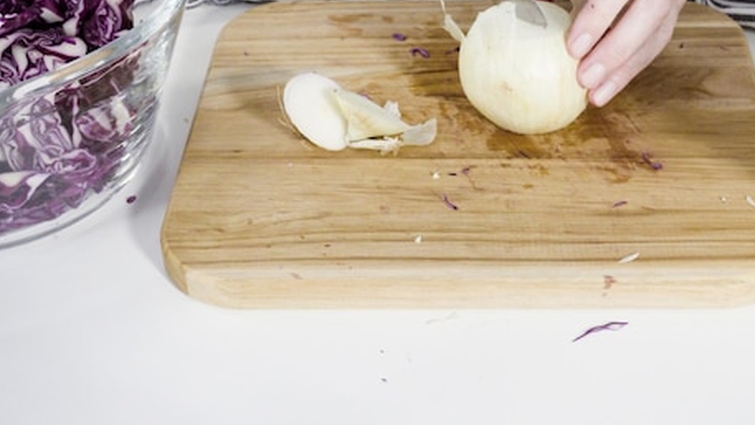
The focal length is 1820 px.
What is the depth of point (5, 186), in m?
1.100
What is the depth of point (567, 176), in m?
1.168
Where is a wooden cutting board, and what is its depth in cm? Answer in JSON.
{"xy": [474, 181], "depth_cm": 116.3}
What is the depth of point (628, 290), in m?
1.099
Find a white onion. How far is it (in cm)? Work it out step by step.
Position in the image: (522, 66)
Opposite edges: (512, 4), (532, 133)
Span in the image = sqrt((532 - 512)**2 + (133 - 4)**2) = 131 px
True span ~ 8.4 cm
Depth = focal length * true span / span in the image = 1820 * 8.4 / 131 = 116.7 cm
